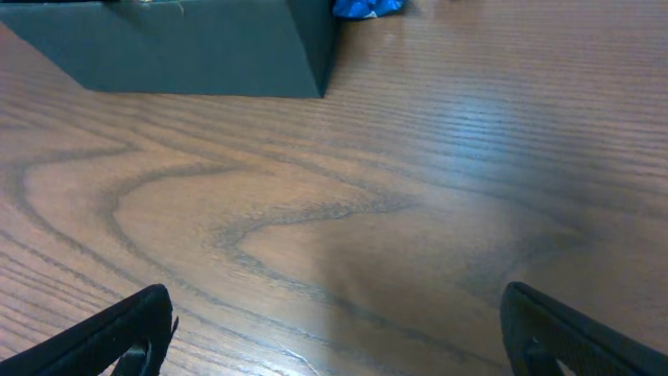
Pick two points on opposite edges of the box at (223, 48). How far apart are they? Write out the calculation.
Actual size ≈ 21.1 cm
Edge pixels: (37, 48), (334, 48)
Size in pixels = 334 - 37 = 297 px
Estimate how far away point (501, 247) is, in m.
0.168
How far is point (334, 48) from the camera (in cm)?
24.6
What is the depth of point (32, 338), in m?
0.194
